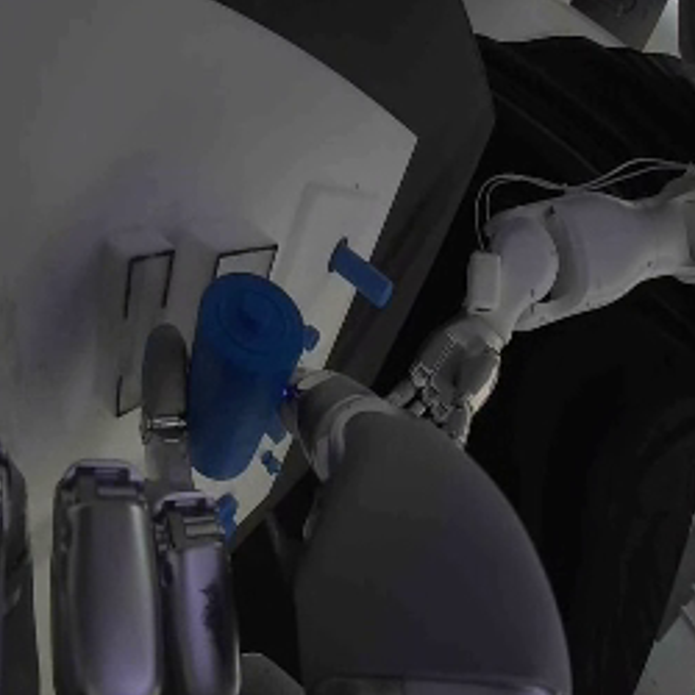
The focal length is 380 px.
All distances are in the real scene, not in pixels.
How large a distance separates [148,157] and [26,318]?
55mm

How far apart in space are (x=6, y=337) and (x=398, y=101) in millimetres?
259

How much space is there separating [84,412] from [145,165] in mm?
79

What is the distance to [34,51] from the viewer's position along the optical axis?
0.193 ft

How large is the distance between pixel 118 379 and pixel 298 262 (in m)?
0.124

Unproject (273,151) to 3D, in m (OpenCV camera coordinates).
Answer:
(-0.029, -0.070, 0.159)

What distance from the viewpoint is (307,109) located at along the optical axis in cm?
16.7

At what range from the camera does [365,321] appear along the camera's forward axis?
0.460 m

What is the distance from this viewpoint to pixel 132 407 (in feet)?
0.420

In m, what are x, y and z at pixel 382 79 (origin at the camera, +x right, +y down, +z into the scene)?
(0.028, -0.131, 0.219)

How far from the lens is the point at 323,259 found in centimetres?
24.8

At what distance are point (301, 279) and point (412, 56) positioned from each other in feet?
0.491

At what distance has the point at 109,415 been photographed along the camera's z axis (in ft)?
0.440

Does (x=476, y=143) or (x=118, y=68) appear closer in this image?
(x=118, y=68)

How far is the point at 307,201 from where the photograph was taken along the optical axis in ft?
0.656

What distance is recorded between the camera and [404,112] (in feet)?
0.891

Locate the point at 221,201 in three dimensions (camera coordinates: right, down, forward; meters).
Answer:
(-0.048, -0.048, 0.143)

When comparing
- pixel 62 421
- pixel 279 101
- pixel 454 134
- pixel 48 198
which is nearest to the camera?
pixel 48 198

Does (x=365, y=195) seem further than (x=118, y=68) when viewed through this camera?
Yes

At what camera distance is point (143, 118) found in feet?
0.313

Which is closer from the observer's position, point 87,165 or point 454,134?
point 87,165

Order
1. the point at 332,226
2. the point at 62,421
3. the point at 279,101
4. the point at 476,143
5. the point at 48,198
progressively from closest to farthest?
the point at 48,198, the point at 62,421, the point at 279,101, the point at 332,226, the point at 476,143
